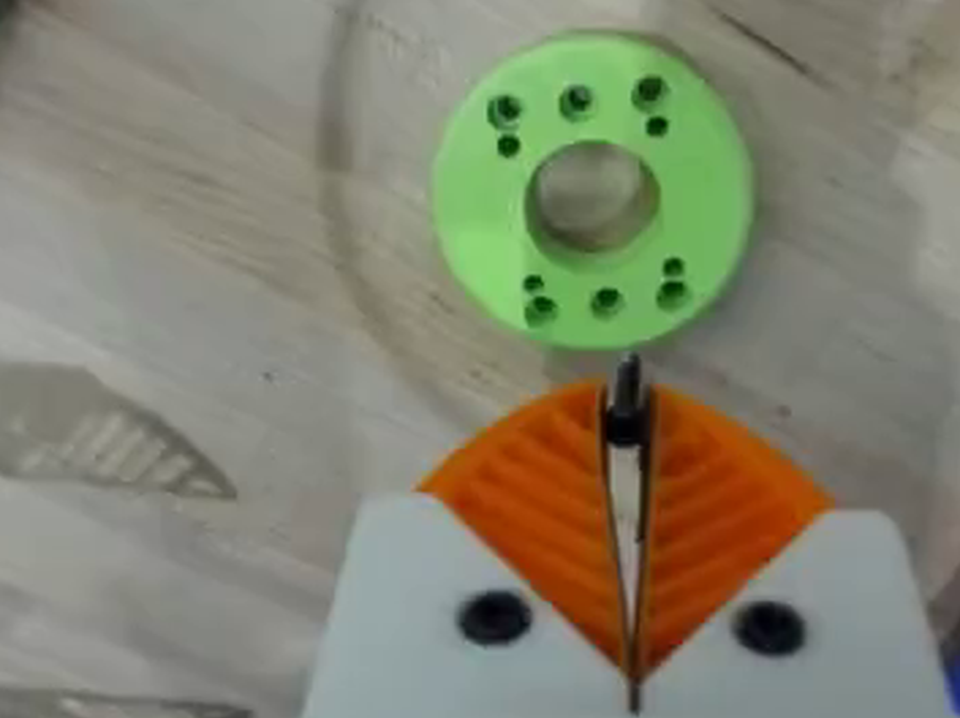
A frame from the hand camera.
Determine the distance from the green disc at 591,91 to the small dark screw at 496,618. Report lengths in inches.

Around 6.4 in, point to point.

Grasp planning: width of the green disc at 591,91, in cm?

I'd say 8.6 cm.

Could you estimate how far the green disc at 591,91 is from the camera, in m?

0.266 m.

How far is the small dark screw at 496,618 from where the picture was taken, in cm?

Approximately 14.6 cm.

